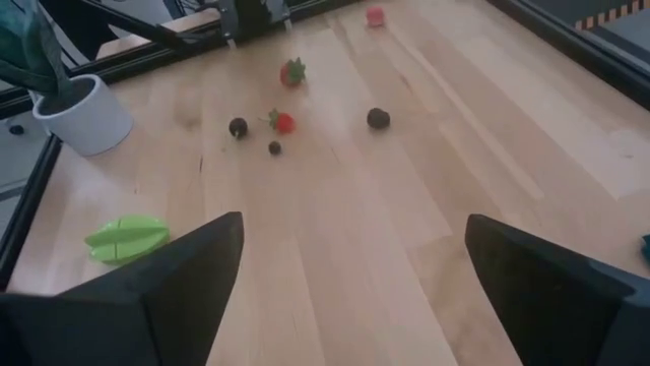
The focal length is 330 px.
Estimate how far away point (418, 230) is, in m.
0.307
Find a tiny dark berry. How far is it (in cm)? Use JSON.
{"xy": [274, 146], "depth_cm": 40.5}
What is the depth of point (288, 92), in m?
0.477
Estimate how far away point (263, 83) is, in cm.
50.3
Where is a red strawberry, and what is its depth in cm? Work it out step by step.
Pixel: (291, 71)
Endpoints: (293, 60), (293, 85)
Size in the image = 85 − 60 = 25 px
True size ≈ 3.5 cm
Depth = focal length × true size ÷ size in the image = 330 × 3.5 ÷ 25 = 46.2 cm
